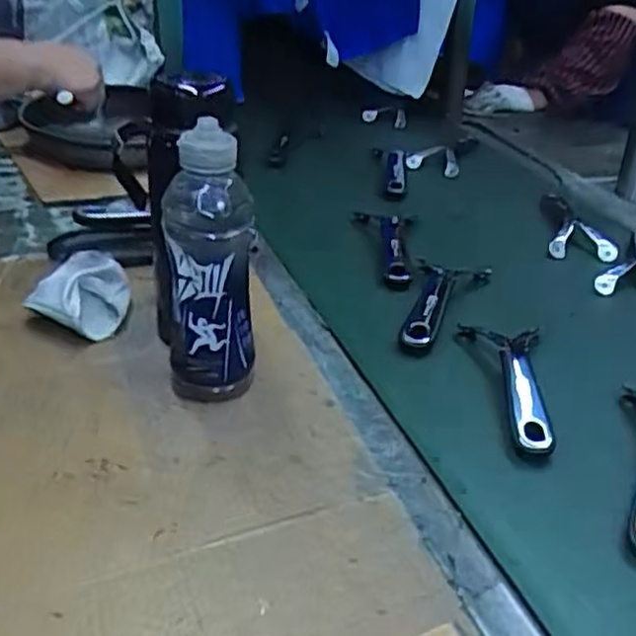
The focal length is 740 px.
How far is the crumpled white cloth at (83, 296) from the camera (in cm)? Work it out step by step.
Opposite edges: (40, 280), (123, 322)
Real size ≈ 8.9 cm
Apparent size = √((123 - 40)² + (322 - 280)²) = 93 px
Distance from the camera = focal length · real size / apparent size = 740 · 8.9 / 93 = 70.8 cm
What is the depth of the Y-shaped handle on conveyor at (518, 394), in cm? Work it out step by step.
Opposite edges: (501, 333), (519, 452)
Real size ≈ 10.7 cm
Apparent size = √((519 - 501)² + (452 - 333)²) = 120 px
Distance from the camera = focal length · real size / apparent size = 740 · 10.7 / 120 = 66.0 cm
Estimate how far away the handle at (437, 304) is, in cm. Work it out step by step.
Opposite edges: (447, 267), (421, 353)
Real size ≈ 9.5 cm
Apparent size = √((447 - 421)² + (353 - 267)²) = 90 px
Distance from the camera = focal length · real size / apparent size = 740 · 9.5 / 90 = 78.1 cm
